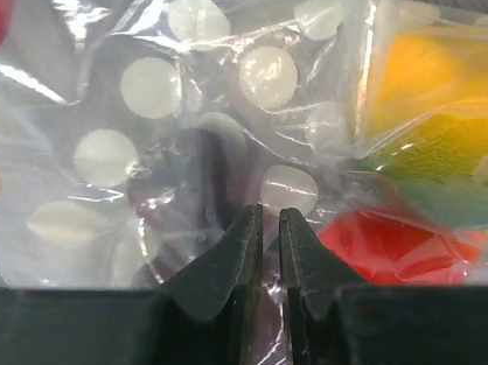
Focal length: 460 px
Viewing this photo on a small screen that starts at the top and scrolls down, which of the red fruit at column 392, row 252 or the yellow fruit at column 473, row 121 comes into view last?
[a] the yellow fruit [b] the red fruit
[b] the red fruit
Cropping slivers off the image's lower edge, which object is lost sooner, the yellow fruit at column 473, row 121 or the red fruit at column 392, row 252?
[a] the yellow fruit [b] the red fruit
[b] the red fruit
To move the red fruit at column 392, row 252 to the centre of the picture, should it be slid left or right?
[a] left [b] right
[a] left
